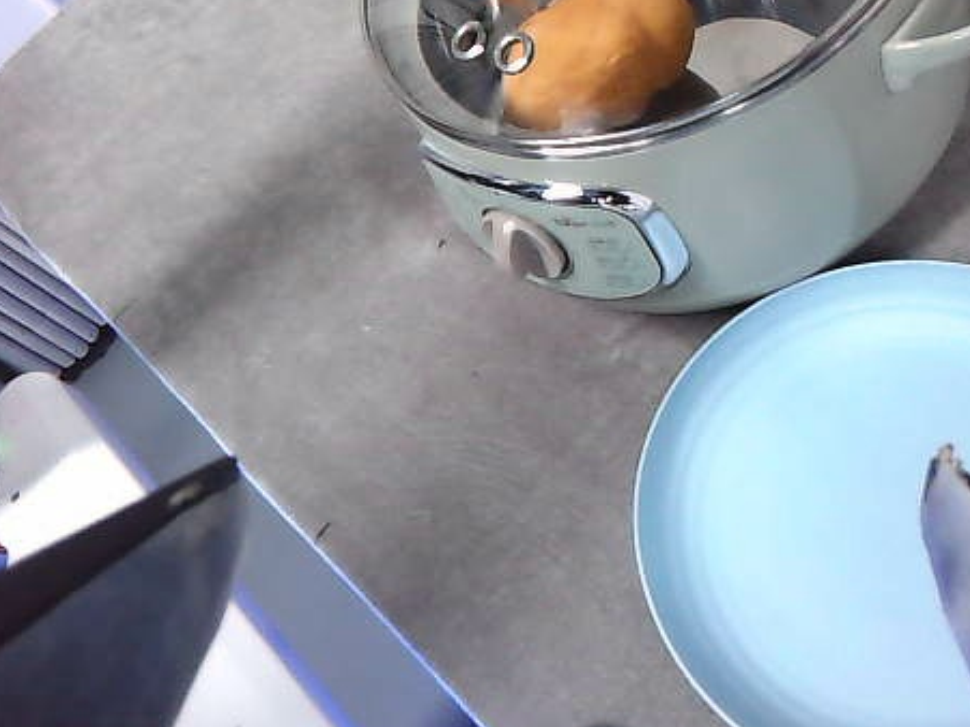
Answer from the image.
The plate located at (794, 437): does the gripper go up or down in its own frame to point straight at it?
down
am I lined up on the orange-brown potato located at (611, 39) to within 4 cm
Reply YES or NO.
YES
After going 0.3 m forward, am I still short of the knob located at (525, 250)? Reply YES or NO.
NO
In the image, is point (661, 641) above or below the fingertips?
below
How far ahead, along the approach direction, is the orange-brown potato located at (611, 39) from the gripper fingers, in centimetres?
30
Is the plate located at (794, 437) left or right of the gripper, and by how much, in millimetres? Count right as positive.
85
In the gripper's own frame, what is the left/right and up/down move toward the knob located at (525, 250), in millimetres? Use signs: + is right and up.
-25, -51
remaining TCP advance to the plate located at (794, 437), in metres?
0.24
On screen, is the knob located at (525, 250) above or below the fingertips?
above
